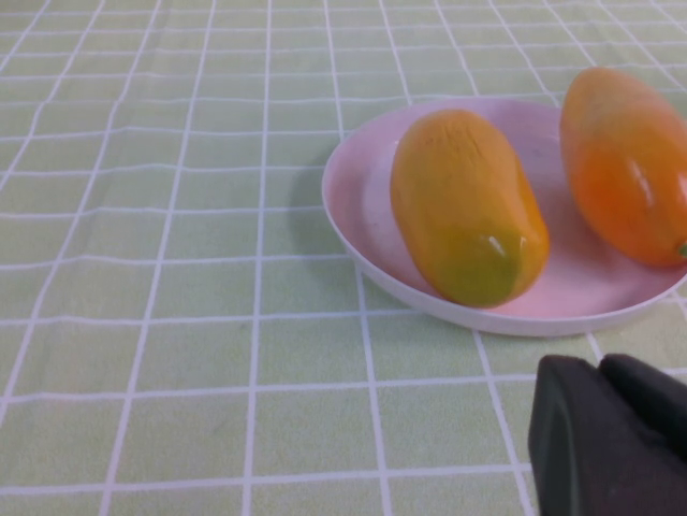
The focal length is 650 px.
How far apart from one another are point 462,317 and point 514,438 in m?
0.05

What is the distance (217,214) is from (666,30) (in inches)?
15.35

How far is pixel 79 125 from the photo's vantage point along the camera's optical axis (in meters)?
0.40

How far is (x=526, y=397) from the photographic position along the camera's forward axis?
25.4 cm

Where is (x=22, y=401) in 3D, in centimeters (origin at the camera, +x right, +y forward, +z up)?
(-12.1, 25.1, -4.9)

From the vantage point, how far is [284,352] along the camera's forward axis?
0.27 m

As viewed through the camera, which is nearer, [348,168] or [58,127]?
[348,168]

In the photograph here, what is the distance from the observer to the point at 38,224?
12.98 inches

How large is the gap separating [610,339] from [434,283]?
7.8 cm

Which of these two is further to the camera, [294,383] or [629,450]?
[294,383]

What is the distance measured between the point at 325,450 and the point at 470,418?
56 mm

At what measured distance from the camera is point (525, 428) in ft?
0.80

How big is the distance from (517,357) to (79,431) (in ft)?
0.57

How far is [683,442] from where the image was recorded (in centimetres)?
8.1

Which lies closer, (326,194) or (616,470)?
(616,470)

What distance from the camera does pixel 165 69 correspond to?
45.3 centimetres

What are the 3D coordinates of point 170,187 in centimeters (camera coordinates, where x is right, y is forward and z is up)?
(-9.2, 35.4, 4.6)

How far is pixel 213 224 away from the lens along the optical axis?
33.1 cm

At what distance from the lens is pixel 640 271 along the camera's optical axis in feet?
0.98

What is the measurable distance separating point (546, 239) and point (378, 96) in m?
0.21

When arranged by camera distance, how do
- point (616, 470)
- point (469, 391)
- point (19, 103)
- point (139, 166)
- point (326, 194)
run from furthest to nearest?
point (19, 103) > point (139, 166) > point (326, 194) > point (469, 391) > point (616, 470)

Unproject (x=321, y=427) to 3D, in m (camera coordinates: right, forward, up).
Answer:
(-0.007, 0.244, -0.058)

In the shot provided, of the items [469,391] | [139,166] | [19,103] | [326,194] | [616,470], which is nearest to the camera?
[616,470]
